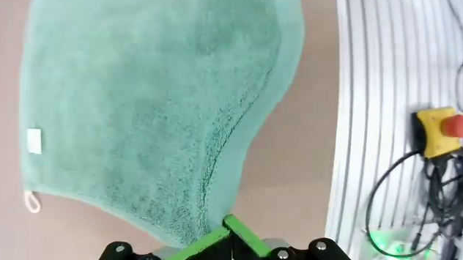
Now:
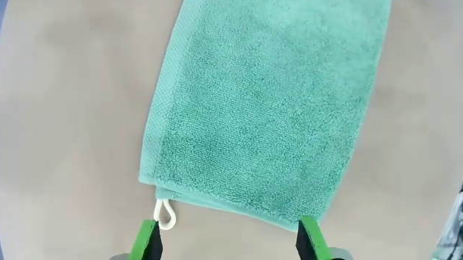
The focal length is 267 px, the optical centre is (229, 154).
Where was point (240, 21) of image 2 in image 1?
[40, 64]
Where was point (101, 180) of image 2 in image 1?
[3, 185]
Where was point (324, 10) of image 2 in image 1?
[87, 29]
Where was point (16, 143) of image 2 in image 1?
out of view
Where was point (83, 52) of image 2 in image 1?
out of view
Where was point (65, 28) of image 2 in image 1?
out of view
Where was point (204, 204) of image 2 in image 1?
[49, 193]
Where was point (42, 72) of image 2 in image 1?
out of view
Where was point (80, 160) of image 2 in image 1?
out of view
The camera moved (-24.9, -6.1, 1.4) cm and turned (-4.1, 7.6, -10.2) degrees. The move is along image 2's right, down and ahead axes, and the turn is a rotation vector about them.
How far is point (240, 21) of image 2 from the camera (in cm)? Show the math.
Match in image 1: (40, 64)
Lens distortion: too large to triangulate
Depth ≈ 20.2 cm
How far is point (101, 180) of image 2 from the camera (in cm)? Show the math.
Match in image 1: (3, 185)
Lens distortion: too large to triangulate
Depth ≈ 22.8 cm
